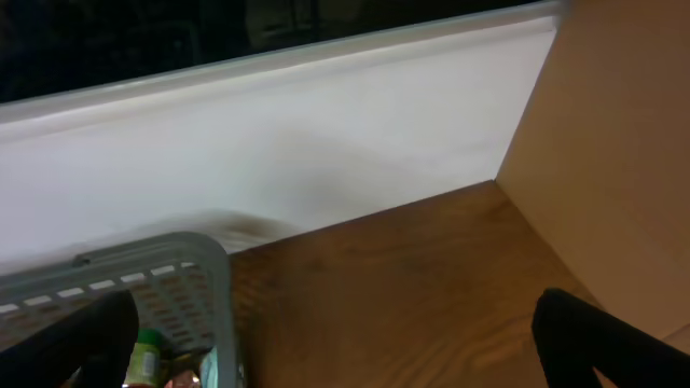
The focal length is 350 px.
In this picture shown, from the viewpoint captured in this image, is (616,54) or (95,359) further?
(616,54)

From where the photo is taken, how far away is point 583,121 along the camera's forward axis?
0.567m

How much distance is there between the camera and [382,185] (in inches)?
28.47

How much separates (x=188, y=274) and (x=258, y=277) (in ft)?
0.834

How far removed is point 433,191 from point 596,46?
389 mm

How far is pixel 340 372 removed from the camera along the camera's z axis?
1.867 ft

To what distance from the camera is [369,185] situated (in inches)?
27.94

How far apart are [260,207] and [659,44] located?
635mm

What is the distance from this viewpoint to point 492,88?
62.1cm

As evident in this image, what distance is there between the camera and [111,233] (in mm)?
590

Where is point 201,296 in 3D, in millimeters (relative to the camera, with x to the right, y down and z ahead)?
(-196, 146, 485)

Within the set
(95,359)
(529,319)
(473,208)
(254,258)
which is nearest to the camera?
(95,359)

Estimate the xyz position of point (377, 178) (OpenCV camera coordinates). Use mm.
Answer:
(72, -28, 701)

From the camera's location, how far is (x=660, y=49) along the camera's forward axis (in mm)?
441

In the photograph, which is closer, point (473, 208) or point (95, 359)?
point (95, 359)

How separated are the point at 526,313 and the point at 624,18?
0.478 m

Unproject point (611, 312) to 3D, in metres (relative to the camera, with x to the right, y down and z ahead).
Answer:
(0.470, 0.208, 0.602)

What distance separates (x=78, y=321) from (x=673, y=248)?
66.0cm

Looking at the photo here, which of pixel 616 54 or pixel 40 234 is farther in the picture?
pixel 40 234

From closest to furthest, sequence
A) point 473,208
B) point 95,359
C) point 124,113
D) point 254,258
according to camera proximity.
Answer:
point 95,359 → point 124,113 → point 254,258 → point 473,208

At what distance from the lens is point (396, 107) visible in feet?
1.918

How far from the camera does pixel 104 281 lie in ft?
1.408

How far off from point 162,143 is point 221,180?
11.3 cm
